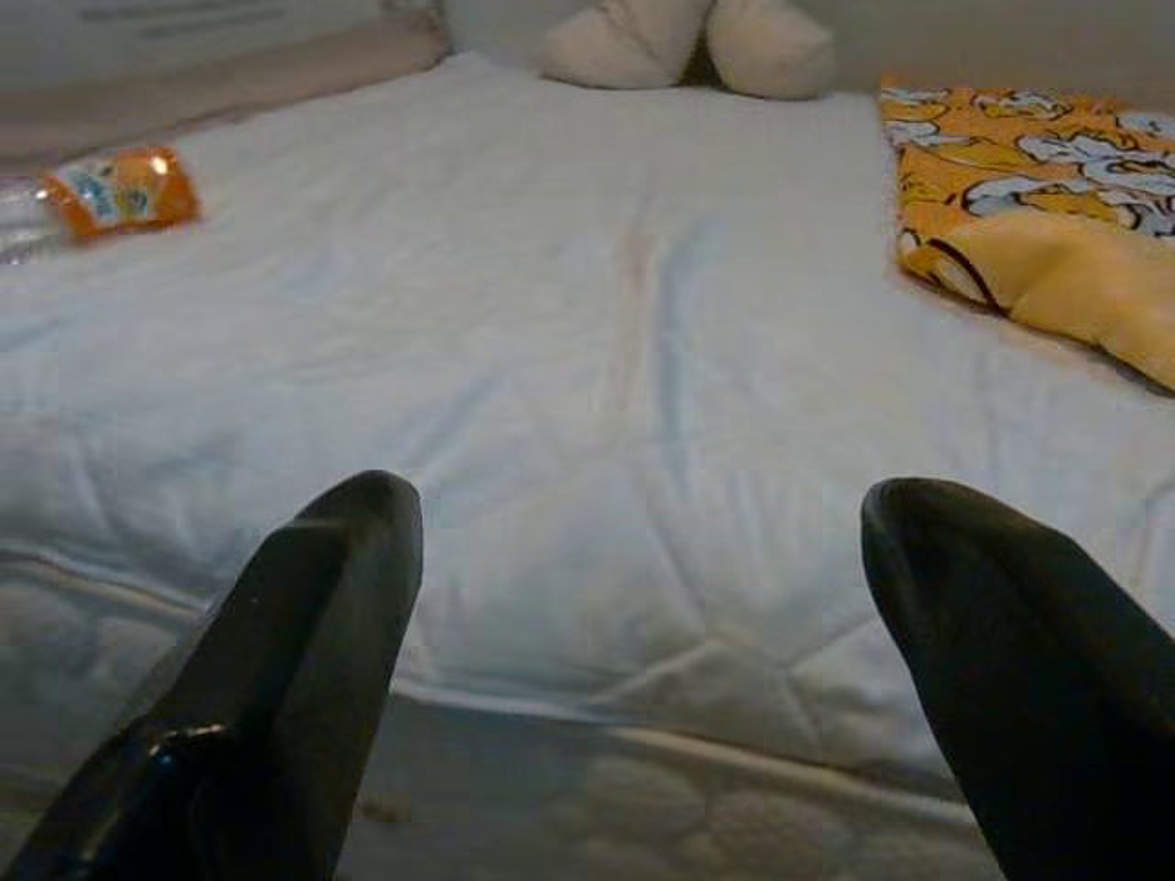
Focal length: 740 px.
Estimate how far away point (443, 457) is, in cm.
37.1
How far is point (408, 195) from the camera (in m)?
0.670
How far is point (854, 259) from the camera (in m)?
0.574
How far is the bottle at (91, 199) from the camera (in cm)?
52.5
